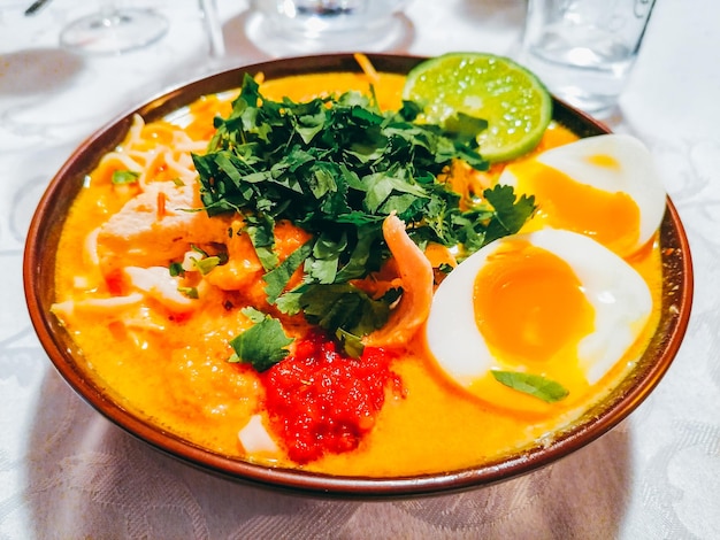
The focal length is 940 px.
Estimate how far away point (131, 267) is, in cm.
26.6
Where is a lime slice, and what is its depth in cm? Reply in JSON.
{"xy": [484, 99], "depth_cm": 31.6}
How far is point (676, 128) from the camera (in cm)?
37.2
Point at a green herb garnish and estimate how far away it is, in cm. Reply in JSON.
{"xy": [344, 192], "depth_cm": 25.5}
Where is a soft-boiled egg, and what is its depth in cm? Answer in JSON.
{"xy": [536, 316], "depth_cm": 25.1}
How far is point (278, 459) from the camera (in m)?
0.227
